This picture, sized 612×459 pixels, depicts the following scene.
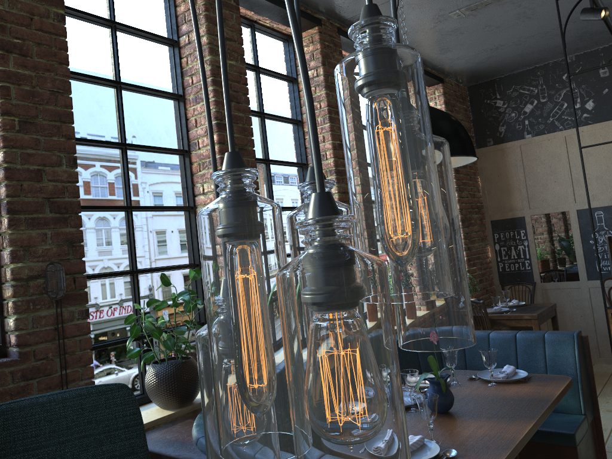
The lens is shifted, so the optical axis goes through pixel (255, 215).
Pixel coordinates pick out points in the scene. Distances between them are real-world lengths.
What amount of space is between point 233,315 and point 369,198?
0.49 ft

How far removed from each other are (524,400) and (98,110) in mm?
2609

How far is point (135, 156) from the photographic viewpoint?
291 cm

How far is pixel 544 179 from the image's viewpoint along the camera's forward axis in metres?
5.91

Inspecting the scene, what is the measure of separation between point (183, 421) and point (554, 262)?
501cm

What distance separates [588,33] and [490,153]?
1612 mm

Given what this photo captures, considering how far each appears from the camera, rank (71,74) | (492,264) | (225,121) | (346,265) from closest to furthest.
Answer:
(346,265) < (71,74) < (225,121) < (492,264)

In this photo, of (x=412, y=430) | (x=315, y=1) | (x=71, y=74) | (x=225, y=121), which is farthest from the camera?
(x=315, y=1)

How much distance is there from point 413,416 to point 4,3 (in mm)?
2590

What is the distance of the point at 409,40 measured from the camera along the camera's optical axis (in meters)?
4.82

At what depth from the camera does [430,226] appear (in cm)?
43

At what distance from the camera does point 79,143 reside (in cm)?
266

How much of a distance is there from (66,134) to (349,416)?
2.20m

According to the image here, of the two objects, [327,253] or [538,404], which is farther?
[538,404]

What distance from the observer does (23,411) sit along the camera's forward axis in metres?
1.81

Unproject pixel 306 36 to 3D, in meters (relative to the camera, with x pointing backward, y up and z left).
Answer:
(-4.08, 1.39, -0.39)

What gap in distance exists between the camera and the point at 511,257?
20.1ft

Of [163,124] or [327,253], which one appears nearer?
[327,253]

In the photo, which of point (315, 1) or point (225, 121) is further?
point (315, 1)

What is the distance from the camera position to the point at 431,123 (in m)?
2.47

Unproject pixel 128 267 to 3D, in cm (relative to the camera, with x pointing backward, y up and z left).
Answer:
(-278, -27, 67)

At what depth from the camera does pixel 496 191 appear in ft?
20.5

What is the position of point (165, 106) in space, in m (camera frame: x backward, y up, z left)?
(-3.12, 0.65, 0.54)
